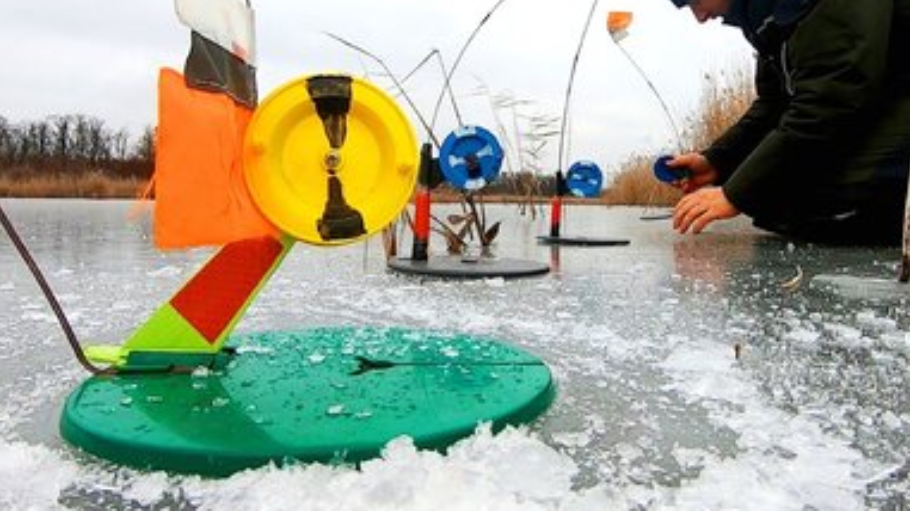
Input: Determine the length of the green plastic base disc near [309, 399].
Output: I'd guess 19.7 cm.
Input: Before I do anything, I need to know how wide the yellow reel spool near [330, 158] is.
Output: Roughly 7.5 cm.
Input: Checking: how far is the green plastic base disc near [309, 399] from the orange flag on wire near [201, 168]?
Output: Approximately 10.3 cm.
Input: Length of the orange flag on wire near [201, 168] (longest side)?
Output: Best guess, 7.1 cm.
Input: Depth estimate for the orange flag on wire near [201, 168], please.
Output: It's roughly 39.9 cm from the lens.
